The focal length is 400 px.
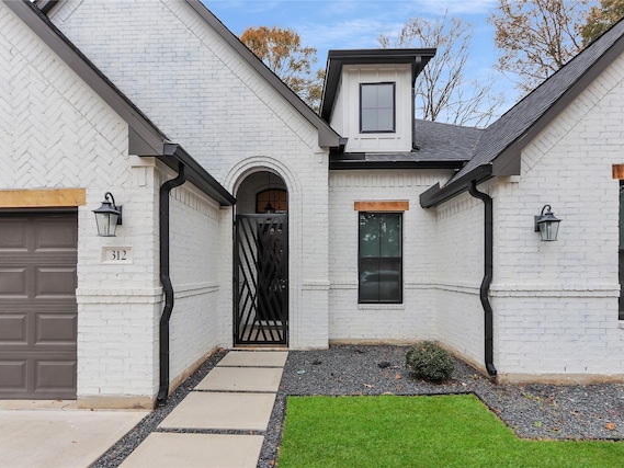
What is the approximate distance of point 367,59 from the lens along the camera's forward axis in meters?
9.78

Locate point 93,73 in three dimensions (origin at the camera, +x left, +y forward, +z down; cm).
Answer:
(279, 513, -205)

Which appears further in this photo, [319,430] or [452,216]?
[452,216]

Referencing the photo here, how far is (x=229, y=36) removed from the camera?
8.51 meters

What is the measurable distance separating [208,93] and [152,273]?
197 inches

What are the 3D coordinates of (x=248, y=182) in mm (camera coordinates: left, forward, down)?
(1866, 11787, -1508)

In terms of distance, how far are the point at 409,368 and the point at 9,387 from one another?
6.03 meters

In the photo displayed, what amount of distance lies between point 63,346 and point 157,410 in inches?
62.1

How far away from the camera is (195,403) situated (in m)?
5.45

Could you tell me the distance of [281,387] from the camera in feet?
20.3

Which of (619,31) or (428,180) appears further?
(428,180)

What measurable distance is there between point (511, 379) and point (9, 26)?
8692mm

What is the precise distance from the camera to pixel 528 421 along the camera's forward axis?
4940mm

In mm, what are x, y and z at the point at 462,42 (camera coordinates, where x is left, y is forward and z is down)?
(-7570, 20404, -9676)

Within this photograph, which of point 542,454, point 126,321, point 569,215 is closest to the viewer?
point 542,454

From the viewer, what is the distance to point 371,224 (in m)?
9.73

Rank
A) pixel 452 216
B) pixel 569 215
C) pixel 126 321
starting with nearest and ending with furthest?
pixel 126 321
pixel 569 215
pixel 452 216

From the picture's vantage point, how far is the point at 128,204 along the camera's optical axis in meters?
5.35

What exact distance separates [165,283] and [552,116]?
6260 millimetres

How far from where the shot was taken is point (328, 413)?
200 inches

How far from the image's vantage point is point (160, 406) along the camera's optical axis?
5.36m

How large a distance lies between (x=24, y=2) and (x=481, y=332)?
26.8 ft

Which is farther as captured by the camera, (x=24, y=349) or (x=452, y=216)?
(x=452, y=216)
